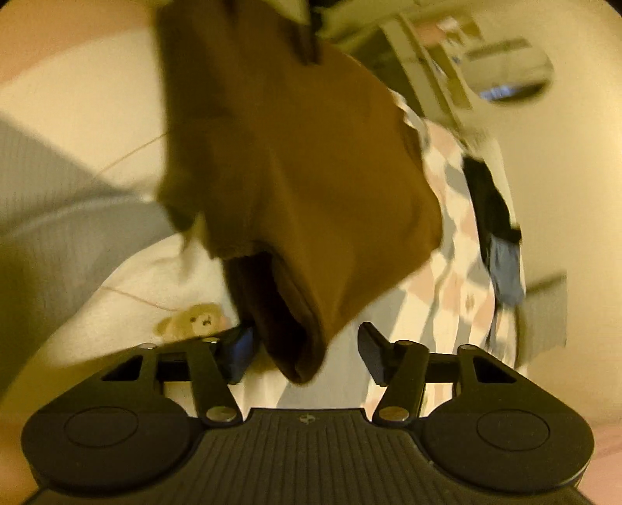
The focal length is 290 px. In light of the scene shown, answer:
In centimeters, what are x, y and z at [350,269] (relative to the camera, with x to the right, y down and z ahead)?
(2.8, 0.2, 20.7)

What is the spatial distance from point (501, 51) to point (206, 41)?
261.5 centimetres

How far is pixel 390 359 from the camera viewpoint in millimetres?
94

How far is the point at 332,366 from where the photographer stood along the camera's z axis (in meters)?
0.192

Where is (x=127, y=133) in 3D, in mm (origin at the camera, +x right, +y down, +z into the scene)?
(-83, -60, 103)

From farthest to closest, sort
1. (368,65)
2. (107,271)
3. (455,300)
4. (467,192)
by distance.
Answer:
(368,65) > (467,192) > (455,300) > (107,271)

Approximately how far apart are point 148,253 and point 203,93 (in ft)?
0.268

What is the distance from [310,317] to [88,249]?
0.332 feet

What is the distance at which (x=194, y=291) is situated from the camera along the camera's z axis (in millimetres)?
122

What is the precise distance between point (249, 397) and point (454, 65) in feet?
5.615

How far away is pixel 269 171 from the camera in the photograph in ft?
0.425

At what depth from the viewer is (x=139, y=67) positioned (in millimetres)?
102

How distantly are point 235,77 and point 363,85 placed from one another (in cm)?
20.2

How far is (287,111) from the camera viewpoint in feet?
0.548

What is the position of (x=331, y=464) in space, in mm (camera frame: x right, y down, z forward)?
(3, 34, 42)

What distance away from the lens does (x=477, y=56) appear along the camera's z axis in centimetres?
165.8

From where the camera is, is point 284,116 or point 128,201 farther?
point 284,116

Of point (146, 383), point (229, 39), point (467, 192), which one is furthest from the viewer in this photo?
point (467, 192)

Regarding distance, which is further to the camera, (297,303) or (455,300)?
(455,300)

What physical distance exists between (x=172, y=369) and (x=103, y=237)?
0.063 meters

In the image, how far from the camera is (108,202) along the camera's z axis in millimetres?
100

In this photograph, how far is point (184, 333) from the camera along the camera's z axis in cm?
11.4

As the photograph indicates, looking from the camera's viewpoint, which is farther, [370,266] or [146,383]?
[370,266]
